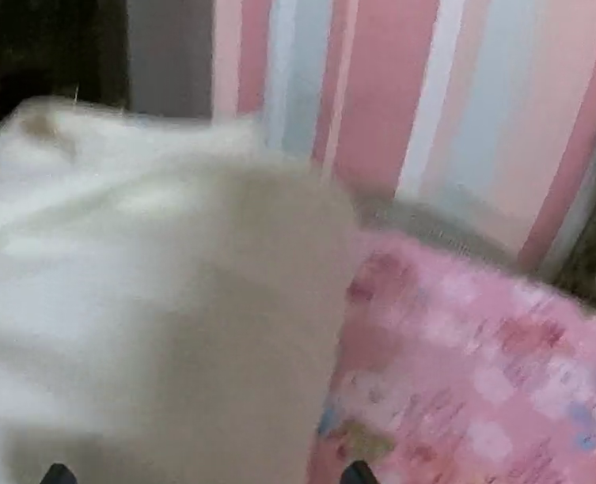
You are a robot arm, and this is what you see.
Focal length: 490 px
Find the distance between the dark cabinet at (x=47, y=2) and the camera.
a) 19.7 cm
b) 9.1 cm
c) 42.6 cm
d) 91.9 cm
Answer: c) 42.6 cm
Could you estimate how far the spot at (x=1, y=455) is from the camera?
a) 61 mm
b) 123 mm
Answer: b) 123 mm
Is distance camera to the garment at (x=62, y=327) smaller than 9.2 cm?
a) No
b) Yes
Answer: a) No
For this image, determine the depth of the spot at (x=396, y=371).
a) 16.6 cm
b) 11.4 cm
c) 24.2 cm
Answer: c) 24.2 cm
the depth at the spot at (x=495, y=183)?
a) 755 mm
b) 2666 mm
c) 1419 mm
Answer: a) 755 mm
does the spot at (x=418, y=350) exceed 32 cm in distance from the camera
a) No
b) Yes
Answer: a) No
